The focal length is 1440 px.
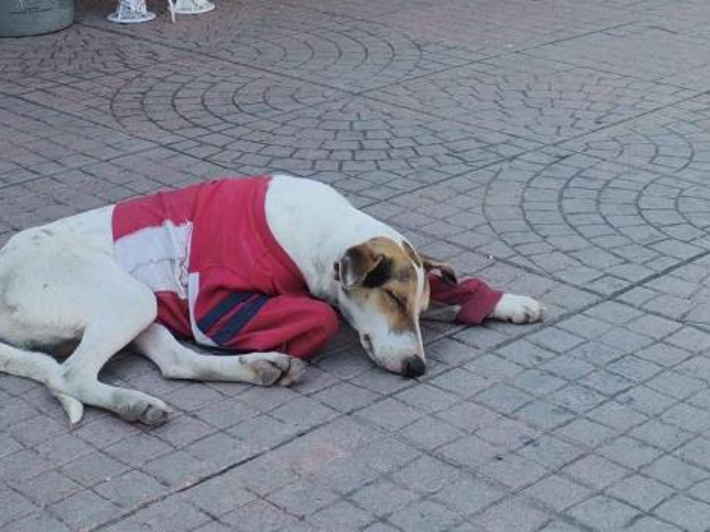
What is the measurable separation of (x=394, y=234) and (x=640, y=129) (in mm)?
3292

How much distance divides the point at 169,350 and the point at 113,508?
92 centimetres

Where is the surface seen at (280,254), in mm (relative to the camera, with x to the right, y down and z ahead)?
(-265, -41, 5130)

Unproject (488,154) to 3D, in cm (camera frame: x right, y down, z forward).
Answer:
(71, -59, 767)

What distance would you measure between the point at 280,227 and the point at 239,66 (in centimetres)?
455

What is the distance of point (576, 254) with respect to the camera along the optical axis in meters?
6.28

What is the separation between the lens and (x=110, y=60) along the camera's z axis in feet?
31.9

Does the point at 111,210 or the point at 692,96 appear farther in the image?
the point at 692,96

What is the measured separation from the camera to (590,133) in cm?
804

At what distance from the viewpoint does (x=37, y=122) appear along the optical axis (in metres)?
8.23

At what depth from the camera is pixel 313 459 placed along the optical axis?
4.58m

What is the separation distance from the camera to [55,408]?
489cm

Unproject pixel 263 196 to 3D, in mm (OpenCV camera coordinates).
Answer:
(-330, -250, 5209)

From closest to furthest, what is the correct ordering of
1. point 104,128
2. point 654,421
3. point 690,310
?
1. point 654,421
2. point 690,310
3. point 104,128

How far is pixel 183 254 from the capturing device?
5195 mm

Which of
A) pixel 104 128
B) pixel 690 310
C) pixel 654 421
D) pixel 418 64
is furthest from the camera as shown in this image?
pixel 418 64

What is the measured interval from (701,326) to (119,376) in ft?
7.25

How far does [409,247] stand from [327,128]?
3.01 metres

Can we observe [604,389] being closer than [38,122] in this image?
Yes

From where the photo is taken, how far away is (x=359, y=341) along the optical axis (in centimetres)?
535

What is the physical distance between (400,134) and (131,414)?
364 cm

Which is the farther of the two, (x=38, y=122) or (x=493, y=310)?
(x=38, y=122)

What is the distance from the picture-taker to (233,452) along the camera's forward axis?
4.62 metres
